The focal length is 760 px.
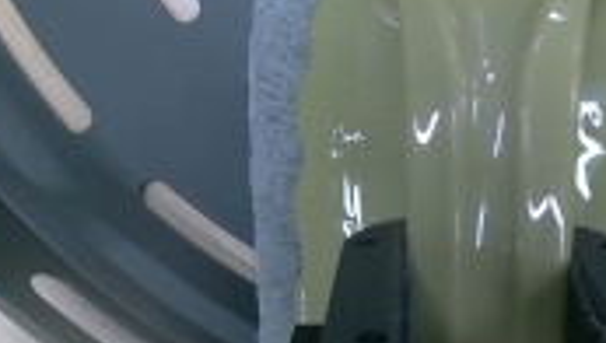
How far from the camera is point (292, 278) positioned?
0.420 feet

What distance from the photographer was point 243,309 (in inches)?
8.21

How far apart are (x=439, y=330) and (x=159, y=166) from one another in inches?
5.12

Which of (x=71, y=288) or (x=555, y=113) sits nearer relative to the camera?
(x=555, y=113)

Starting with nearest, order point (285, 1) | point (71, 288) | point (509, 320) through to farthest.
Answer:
1. point (509, 320)
2. point (285, 1)
3. point (71, 288)

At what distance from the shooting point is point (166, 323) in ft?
0.694

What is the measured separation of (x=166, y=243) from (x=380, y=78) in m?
0.120

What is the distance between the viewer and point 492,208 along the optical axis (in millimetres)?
90

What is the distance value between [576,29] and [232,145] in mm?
125

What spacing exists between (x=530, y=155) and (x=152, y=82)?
0.443ft

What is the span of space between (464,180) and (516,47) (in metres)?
0.017

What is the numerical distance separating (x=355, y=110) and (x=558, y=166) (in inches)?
1.20

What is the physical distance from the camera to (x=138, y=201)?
21.0 cm

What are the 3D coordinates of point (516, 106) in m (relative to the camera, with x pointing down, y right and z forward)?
(-0.008, 0.026, 0.090)

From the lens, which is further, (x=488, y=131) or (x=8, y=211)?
(x=8, y=211)

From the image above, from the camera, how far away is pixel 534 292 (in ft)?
0.295

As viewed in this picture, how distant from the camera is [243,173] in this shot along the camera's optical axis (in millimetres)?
205

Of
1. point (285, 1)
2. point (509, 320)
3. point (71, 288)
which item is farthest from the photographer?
point (71, 288)

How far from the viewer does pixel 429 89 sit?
92 mm

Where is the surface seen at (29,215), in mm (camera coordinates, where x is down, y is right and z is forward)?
(12, -71, 213)

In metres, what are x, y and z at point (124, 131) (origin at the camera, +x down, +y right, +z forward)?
(-0.010, -0.046, 0.209)

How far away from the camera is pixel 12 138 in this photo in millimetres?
213
